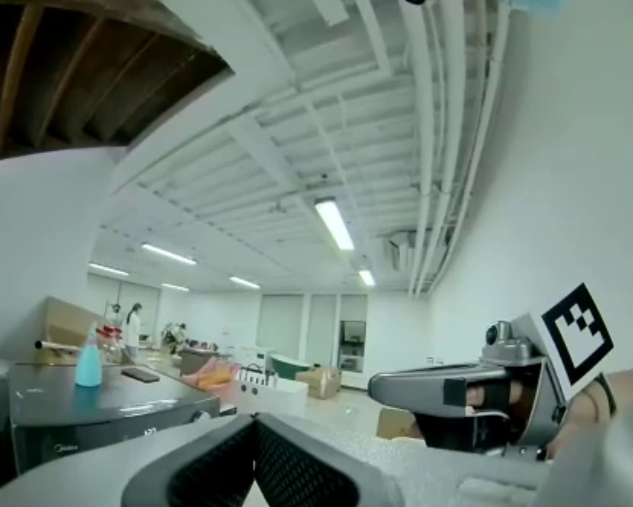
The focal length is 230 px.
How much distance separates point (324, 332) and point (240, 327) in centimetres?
223.6

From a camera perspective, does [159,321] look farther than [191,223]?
Yes

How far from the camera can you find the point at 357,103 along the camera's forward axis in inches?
63.30

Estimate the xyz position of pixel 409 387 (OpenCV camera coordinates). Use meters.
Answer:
(0.069, 0.089, 0.144)

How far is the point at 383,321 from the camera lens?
572.9 cm

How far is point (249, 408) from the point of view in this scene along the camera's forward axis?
282.9 cm

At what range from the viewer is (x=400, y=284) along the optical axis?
584.3 centimetres

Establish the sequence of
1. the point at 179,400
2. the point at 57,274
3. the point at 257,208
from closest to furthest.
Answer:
the point at 179,400 < the point at 57,274 < the point at 257,208

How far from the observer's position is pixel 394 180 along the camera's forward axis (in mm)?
2424

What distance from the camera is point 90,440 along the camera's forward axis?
0.21 metres

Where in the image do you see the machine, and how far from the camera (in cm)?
(98, 406), 30.1 cm

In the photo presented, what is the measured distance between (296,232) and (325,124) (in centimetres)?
206.2

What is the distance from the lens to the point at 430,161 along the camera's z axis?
5.225ft

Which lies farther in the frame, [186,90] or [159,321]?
[159,321]

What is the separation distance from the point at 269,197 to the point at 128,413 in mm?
2620

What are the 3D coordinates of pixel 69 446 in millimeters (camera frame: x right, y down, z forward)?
(-447, 357, 167)

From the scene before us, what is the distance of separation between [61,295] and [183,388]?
1.51m

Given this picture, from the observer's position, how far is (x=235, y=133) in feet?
5.06
